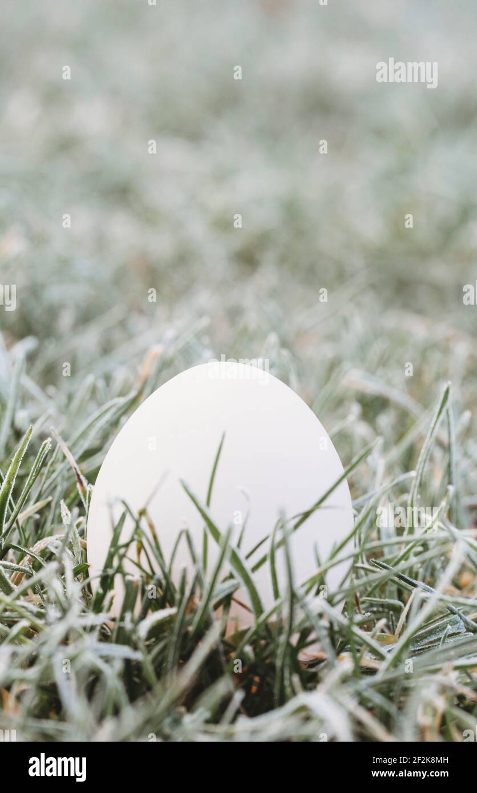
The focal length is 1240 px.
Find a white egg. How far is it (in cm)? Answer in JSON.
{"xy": [242, 481], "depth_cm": 20.5}
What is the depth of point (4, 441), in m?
0.238
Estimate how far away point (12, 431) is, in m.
0.241
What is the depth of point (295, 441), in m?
0.208
